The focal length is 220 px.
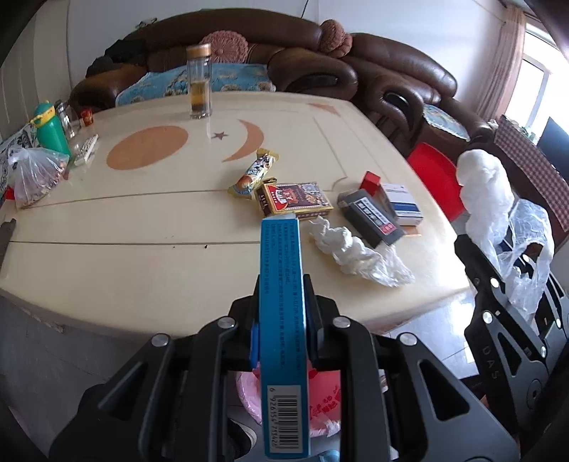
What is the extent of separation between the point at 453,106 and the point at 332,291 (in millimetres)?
2314

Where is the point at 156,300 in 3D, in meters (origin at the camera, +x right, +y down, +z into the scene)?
(-0.144, 0.081, 0.206)

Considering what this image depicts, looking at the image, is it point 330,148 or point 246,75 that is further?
point 246,75

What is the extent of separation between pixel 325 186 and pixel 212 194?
7.37 inches

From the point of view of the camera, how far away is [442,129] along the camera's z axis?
1.140m

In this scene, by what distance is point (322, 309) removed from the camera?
8.8cm

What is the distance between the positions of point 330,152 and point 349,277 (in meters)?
0.288

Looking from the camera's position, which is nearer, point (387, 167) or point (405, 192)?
point (405, 192)

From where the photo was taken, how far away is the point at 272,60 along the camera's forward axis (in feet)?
3.493

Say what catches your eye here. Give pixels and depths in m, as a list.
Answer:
- blue box [283, 320]: 0.078 m
- cream table [142, 256]: 0.237 m

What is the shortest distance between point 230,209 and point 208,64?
0.401 m

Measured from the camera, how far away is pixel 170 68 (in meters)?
1.105

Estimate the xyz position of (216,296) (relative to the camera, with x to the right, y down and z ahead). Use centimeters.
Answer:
(-7.5, 7.4, 22.3)

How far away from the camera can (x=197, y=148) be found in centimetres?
39.9

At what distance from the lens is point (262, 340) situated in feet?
0.243

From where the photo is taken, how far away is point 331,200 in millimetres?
343

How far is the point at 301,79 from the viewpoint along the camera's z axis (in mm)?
968

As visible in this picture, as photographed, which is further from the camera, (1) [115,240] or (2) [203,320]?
(1) [115,240]
